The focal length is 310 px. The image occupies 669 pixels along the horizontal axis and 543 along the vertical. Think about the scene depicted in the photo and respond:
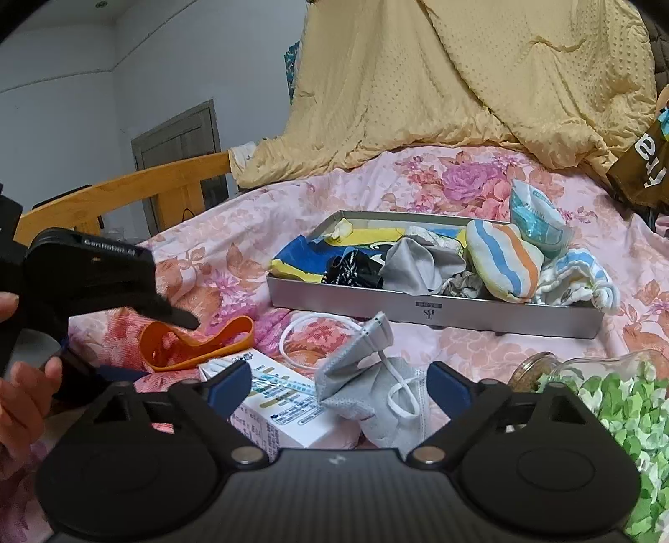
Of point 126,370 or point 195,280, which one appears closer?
point 126,370

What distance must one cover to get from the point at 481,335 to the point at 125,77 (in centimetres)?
262.8

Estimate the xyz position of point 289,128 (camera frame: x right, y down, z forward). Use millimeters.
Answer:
(-170, -553, 957)

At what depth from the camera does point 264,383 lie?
0.644 ft

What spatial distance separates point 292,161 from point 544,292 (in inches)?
24.46

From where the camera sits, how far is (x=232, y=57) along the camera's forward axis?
115.1 centimetres

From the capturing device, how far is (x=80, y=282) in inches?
5.08

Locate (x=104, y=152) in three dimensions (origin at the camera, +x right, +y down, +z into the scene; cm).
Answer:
(-175.1, -102.2, 164.1)

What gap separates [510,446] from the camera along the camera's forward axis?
0.172ft

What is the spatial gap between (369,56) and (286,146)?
1.384 feet

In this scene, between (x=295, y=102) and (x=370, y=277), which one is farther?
(x=295, y=102)

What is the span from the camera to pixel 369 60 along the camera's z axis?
784 mm

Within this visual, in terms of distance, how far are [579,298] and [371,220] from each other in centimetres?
35.9

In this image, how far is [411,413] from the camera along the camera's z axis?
15.7 cm

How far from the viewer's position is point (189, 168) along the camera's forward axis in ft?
1.90

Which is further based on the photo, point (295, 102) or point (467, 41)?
point (295, 102)

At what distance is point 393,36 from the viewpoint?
69.7 cm
